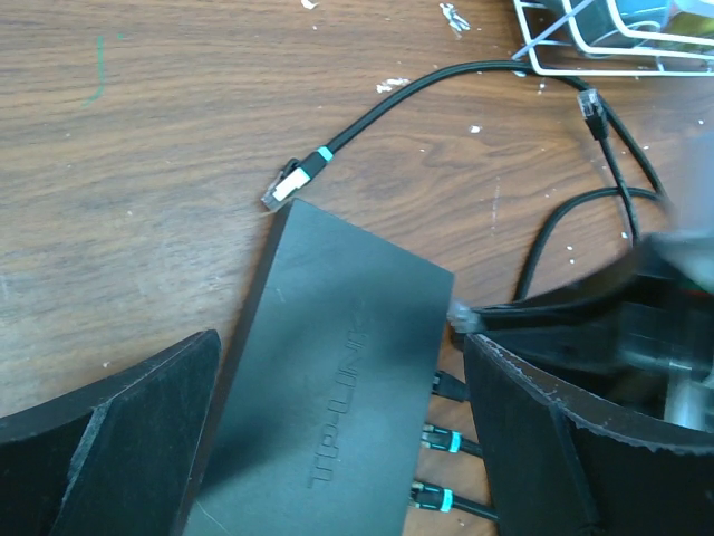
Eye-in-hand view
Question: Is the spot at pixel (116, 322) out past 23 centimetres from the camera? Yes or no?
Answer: No.

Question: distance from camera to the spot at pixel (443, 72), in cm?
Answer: Roughly 28.8 centimetres.

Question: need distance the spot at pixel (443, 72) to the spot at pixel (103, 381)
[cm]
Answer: Roughly 27.1 centimetres.

